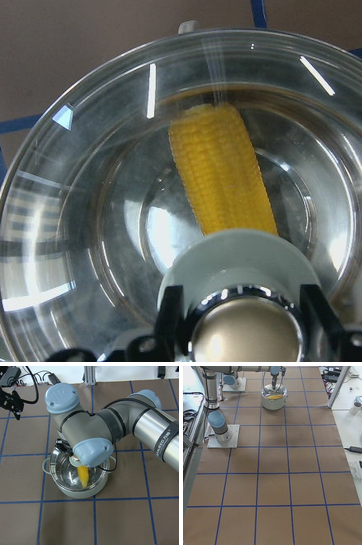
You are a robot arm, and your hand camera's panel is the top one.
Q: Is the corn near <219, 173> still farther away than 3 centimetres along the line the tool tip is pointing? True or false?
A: True.
